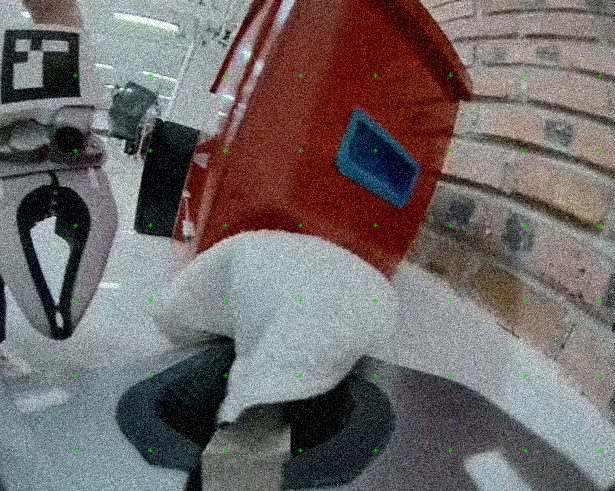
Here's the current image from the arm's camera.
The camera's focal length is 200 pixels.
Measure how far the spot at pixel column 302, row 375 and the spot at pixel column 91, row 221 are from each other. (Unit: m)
about 0.147 m

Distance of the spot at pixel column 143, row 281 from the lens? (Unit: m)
about 0.441 m

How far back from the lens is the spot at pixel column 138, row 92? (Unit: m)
about 1.336 m

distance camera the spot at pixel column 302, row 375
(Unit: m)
about 0.067 m

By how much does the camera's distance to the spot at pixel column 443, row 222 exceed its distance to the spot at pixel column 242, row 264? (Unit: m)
about 0.152 m

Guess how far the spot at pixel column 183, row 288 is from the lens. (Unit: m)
about 0.089 m

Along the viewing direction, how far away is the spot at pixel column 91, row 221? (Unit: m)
about 0.078 m

